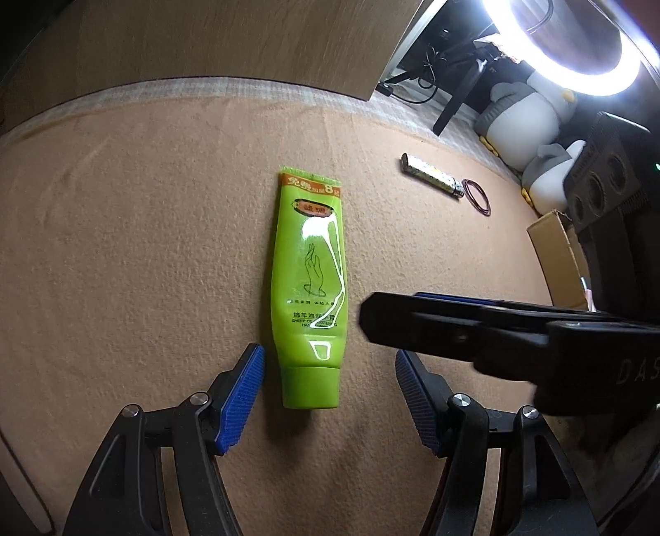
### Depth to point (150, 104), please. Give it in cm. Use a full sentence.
As far as I can tell, point (150, 104) is 14.9 cm from the camera.

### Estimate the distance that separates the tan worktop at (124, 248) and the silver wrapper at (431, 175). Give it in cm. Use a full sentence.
From the tan worktop at (124, 248) to the silver wrapper at (431, 175) it is 27.1 cm.

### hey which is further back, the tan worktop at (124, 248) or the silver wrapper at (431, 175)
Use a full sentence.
In terms of distance to the camera, between the tan worktop at (124, 248) and the silver wrapper at (431, 175) the larger belongs to the silver wrapper.

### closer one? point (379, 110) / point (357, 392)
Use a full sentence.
Comparing point (379, 110) with point (357, 392), the nearer to the camera is point (357, 392).

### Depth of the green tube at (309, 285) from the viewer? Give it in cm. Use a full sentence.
Along the camera's viewing axis, the green tube at (309, 285) is 13.5 cm out.

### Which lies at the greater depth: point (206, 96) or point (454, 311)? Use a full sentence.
Between point (206, 96) and point (454, 311), the more distant from the lens is point (206, 96).

